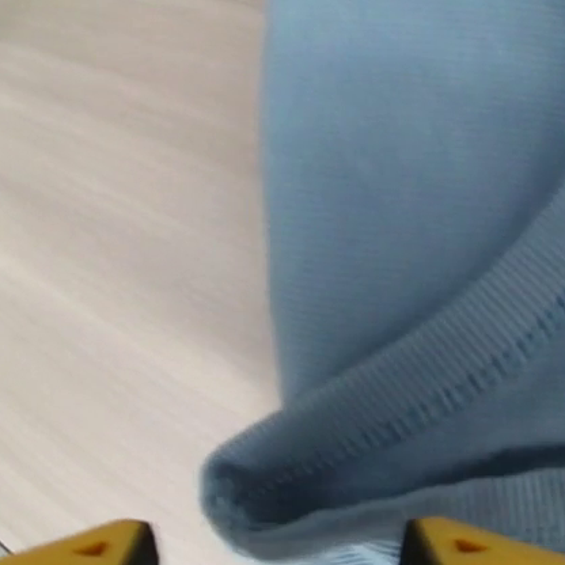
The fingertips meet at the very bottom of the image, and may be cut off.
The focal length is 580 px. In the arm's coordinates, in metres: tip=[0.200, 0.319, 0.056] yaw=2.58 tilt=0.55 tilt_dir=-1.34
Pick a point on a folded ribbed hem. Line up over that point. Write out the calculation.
Folded ribbed hem: pixel (561, 239)
Spot straight below the gripper: (349, 487)
Gap right in the picture: about 0.040 m
Gap up in the picture: about 0.051 m
Picture right, in the arm's axes = (cos(yaw), sin(yaw)) = (cos(2.58), sin(2.58)) = (-0.846, 0.533)
Picture up, in the arm's axes = (-sin(yaw), cos(yaw)) = (-0.533, -0.846)
Move = gap right * picture right + gap up * picture up = 0.040 * (-0.846, 0.533) + 0.051 * (-0.533, -0.846) = (-0.061, -0.022) m
Goal = tip + move = (0.200, 0.319) + (-0.061, -0.022) = (0.139, 0.297) m
Length of the move = sqrt((-0.061)^2 + (-0.022)^2) = 0.065 m
Lined up to begin with (within 0.02 m)? 0.065 >= 0.02, so no
